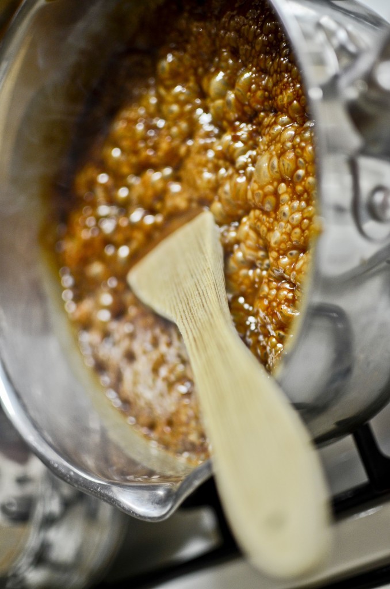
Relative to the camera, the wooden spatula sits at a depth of 493 millimeters.
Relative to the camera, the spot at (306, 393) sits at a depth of 517 millimeters.
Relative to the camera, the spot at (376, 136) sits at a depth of 474 millimeters.
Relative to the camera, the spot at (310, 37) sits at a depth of 486 millimeters.
